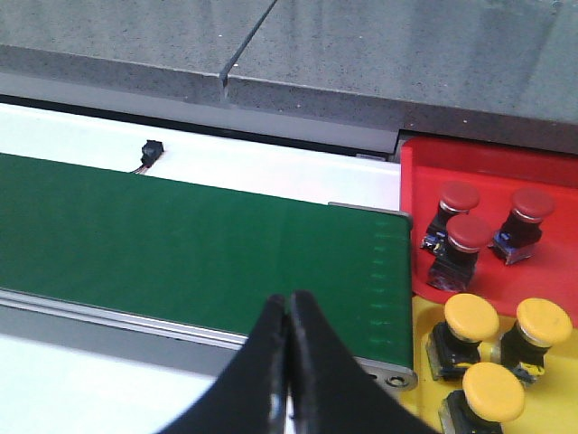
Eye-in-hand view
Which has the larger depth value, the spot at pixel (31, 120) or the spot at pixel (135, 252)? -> the spot at pixel (31, 120)
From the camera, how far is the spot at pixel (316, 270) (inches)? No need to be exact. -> 14 in
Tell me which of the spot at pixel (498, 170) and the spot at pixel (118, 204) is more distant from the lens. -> the spot at pixel (498, 170)
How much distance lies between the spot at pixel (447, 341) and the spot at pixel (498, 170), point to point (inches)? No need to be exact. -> 12 in
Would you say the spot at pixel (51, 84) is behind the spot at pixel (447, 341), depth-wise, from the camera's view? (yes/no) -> yes
